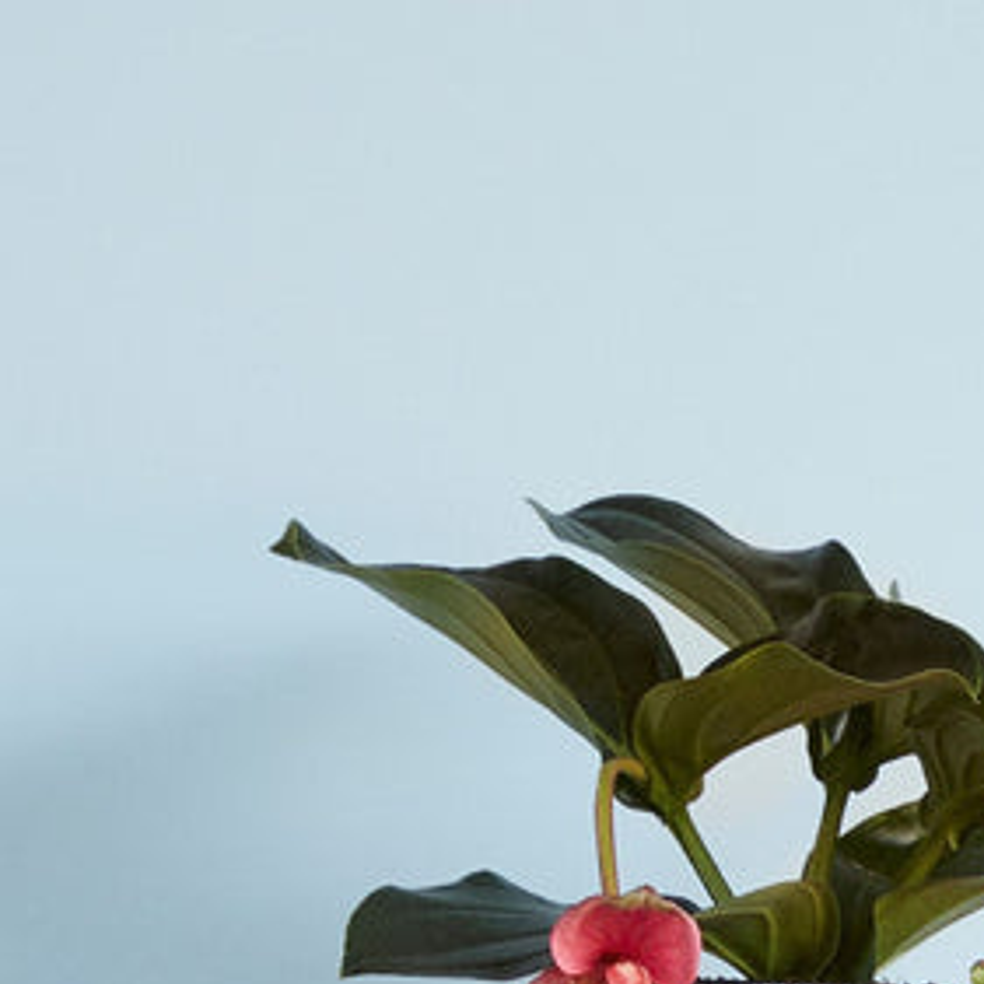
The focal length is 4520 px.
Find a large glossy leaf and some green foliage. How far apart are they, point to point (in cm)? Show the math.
Large glossy leaf: at (530, 628), depth ~ 189.4 cm
Green foliage: at (737, 705), depth ~ 181.2 cm
Gap in the image plane ~ 9.7 cm
Depth gap = 189.4 - 181.2 = 8.2 cm
Straight-line distance = sqrt(gap in the image plane**2 + depth gap**2) = sqrt(9.7**2 + 8.2**2) = 12.7 cm
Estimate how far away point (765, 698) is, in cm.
180.7
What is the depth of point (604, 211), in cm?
217.6
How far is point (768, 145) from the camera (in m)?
2.18
